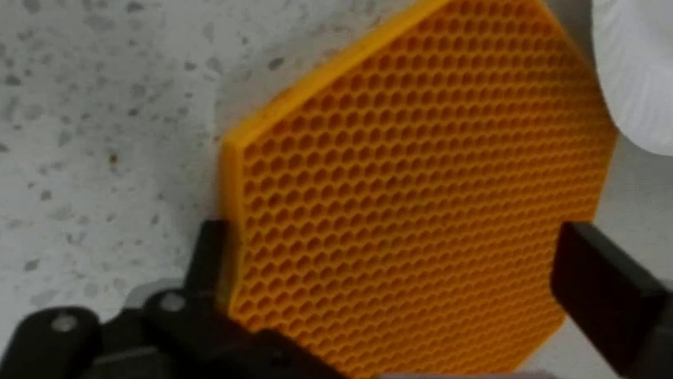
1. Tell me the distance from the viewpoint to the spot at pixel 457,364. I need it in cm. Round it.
24 cm
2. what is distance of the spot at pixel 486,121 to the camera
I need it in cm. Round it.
20 cm
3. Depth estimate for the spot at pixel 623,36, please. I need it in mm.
216 mm
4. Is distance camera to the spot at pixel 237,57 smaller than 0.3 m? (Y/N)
Y
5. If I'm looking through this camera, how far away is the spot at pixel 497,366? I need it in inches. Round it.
10 in
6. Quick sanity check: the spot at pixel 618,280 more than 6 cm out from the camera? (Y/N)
Y
